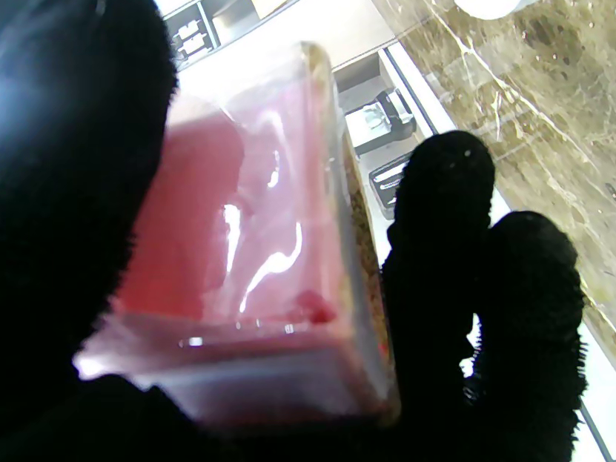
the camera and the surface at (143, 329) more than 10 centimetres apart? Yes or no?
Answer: no
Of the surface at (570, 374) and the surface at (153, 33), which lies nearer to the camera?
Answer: the surface at (153, 33)
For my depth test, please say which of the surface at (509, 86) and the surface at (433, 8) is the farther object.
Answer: the surface at (433, 8)
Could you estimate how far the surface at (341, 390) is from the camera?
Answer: 7.1 centimetres
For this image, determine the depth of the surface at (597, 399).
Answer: 52.5 centimetres
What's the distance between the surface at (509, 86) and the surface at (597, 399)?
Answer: 41.4 centimetres
